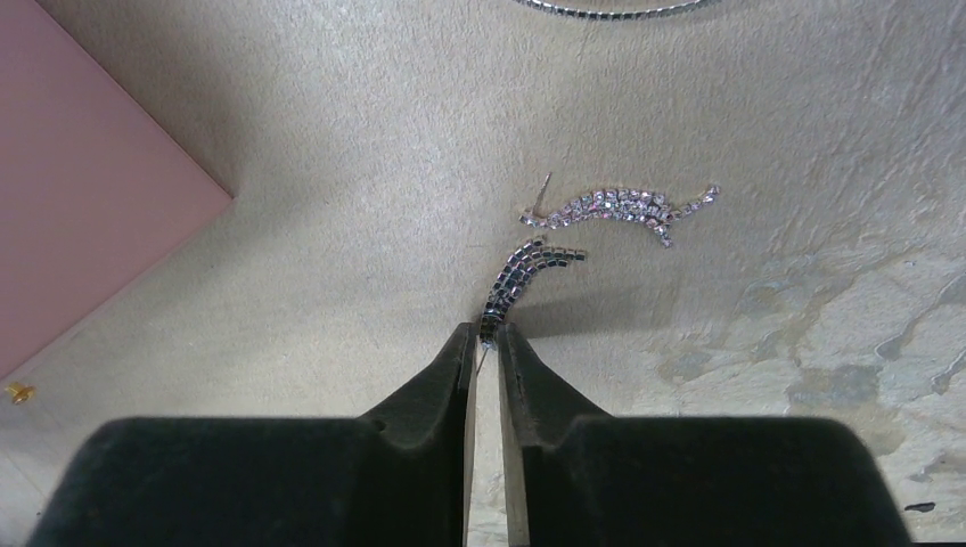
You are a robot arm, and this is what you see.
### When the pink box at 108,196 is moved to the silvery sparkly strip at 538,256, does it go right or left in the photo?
right

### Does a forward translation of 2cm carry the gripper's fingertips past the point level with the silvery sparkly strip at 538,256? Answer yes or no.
Yes.

